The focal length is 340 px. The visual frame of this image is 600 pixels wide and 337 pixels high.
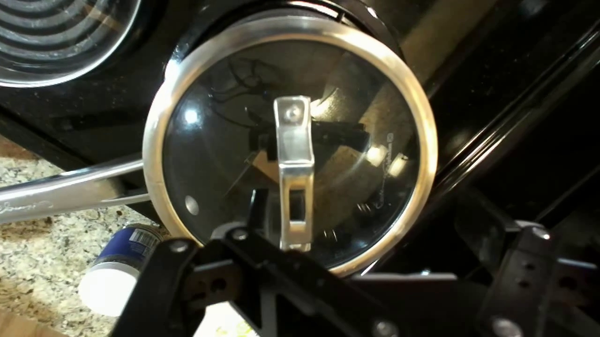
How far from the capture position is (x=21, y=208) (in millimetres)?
220

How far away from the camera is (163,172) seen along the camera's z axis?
21.0cm

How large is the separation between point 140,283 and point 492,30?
1.173 feet

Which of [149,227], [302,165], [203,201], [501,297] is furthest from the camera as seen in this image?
[149,227]

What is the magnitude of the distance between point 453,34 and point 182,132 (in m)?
0.262

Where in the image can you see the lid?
[260, 154]

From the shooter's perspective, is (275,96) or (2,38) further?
(2,38)

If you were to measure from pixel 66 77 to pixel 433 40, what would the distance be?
0.312m

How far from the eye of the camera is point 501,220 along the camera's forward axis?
0.421 feet

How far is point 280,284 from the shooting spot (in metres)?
0.088

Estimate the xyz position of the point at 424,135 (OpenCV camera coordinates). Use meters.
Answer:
(0.078, -0.021, 0.219)

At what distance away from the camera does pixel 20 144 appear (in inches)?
12.27

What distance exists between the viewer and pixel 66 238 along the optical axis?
1.404 ft

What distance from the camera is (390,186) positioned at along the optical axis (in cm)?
24.1

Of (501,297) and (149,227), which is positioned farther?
(149,227)

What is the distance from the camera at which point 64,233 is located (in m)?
0.425

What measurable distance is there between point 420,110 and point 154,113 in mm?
156

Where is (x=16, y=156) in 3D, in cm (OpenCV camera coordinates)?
(-31.5, -1.5, 37.9)
